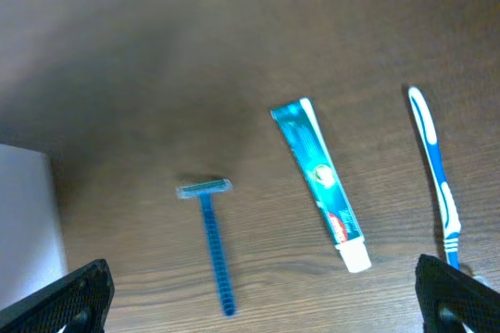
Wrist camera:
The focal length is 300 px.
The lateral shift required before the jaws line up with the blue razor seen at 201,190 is 51 mm to the left.
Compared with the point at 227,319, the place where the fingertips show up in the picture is higher.
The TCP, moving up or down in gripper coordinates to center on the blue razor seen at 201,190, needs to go 64 mm down.
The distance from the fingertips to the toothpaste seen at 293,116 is 185 mm.
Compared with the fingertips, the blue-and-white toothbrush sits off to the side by 144 mm to the right.
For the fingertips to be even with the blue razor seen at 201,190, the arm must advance 169 mm.
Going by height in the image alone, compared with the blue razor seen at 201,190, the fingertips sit lower.
